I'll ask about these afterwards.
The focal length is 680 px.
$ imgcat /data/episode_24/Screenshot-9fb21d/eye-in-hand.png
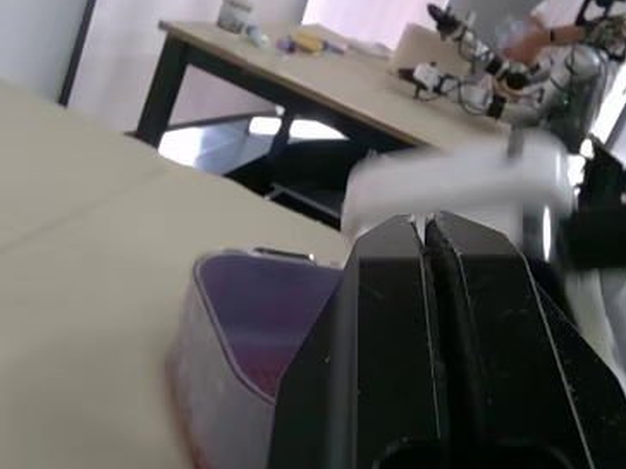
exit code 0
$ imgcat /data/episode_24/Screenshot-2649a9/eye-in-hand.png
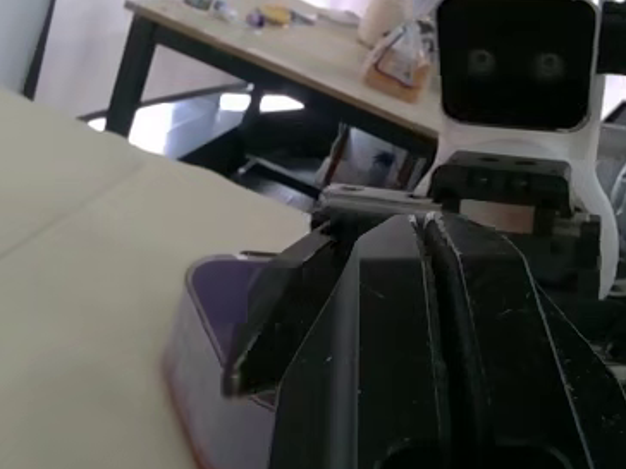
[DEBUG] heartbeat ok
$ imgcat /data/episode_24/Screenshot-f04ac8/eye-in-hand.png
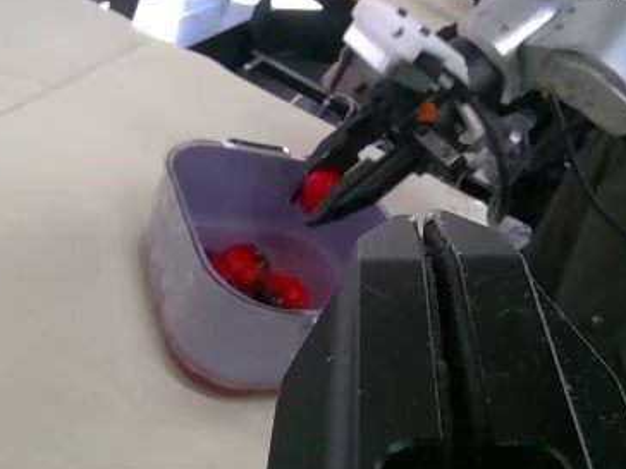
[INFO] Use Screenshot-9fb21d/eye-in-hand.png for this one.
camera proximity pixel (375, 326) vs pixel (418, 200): pixel (375, 326)
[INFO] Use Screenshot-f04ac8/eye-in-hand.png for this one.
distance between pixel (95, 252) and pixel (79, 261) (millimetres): 12
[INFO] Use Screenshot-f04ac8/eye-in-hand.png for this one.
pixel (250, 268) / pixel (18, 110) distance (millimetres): 227
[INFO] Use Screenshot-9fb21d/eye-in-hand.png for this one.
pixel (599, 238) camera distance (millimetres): 132
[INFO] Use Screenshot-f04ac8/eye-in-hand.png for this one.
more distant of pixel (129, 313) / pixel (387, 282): pixel (129, 313)
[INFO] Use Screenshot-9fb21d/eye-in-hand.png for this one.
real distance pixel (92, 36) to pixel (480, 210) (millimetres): 1416
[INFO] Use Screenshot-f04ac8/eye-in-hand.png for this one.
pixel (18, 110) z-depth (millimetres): 491
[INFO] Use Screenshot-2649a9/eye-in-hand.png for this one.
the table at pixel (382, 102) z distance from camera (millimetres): 1338
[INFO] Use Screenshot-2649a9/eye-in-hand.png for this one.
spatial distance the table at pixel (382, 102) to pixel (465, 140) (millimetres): 1173
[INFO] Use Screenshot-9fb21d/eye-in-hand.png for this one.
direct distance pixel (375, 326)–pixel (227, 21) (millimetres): 1575
